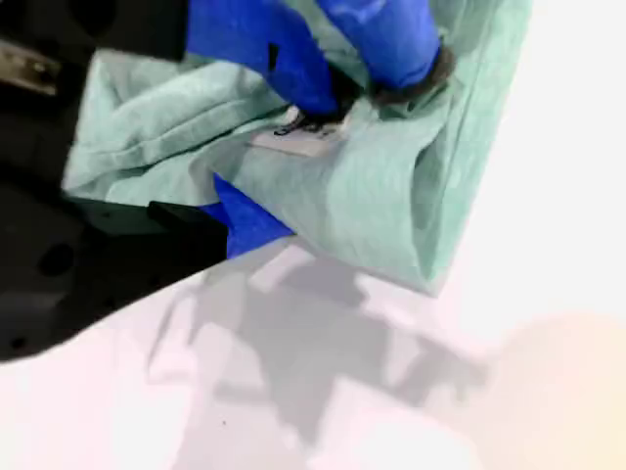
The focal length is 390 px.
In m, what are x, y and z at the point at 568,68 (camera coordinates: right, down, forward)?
(0.058, -0.039, 0.087)

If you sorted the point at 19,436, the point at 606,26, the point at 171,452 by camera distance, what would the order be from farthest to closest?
the point at 19,436, the point at 171,452, the point at 606,26

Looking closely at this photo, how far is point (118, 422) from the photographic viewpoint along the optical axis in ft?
0.50

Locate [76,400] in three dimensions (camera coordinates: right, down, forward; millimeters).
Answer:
(-106, 71, 169)

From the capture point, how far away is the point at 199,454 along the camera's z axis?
0.424 ft

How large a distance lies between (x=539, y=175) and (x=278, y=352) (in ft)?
0.28

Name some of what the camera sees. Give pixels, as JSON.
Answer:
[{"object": "small neck tag", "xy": [298, 137]}, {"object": "tshirt", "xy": [381, 205]}]

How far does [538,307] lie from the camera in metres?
0.09

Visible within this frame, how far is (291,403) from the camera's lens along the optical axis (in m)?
0.11

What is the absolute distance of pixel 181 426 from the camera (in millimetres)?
135

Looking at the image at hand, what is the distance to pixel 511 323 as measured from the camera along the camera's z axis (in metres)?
0.09

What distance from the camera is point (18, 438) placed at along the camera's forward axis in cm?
19.6

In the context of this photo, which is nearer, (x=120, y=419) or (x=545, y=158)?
(x=545, y=158)

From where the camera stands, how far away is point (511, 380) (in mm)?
86

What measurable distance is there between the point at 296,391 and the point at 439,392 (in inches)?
1.64

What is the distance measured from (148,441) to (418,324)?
112 millimetres

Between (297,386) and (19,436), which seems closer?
(297,386)
